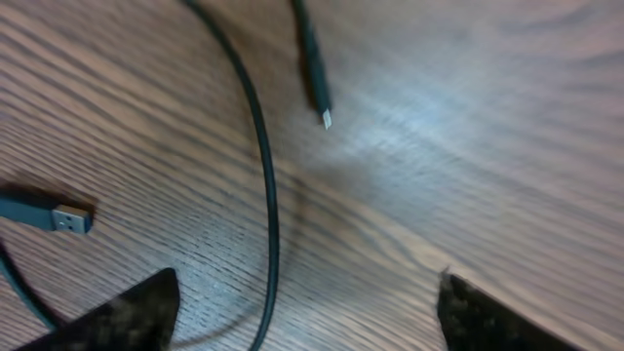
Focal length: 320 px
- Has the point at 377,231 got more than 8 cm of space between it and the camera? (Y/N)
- Y
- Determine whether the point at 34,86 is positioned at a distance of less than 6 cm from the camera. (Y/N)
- N
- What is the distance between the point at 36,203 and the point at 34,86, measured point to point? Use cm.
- Around 5.0 cm.
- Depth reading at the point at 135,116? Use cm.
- 13.6 cm from the camera.
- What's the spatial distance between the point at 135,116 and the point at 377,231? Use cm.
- 11.9 cm or so.
